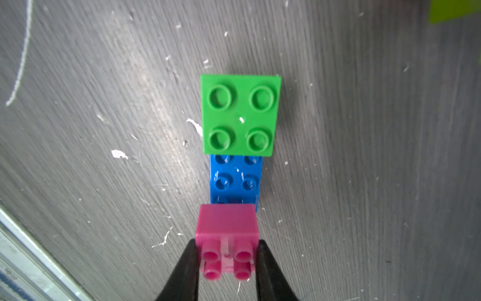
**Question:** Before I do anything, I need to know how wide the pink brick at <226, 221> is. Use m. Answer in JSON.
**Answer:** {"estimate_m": 0.031}

